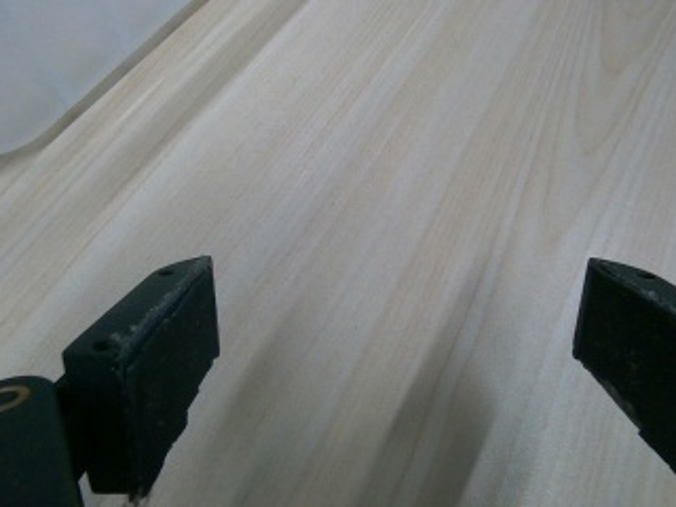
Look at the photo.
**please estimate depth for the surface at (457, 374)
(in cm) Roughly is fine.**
About 12 cm from the camera.

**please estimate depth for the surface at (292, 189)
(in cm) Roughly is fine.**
About 14 cm from the camera.

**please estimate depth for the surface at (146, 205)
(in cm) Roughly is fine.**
About 14 cm from the camera.

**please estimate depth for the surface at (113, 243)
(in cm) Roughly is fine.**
About 13 cm from the camera.

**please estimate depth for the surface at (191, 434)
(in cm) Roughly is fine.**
About 11 cm from the camera.

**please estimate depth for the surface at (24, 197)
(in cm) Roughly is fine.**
About 14 cm from the camera.

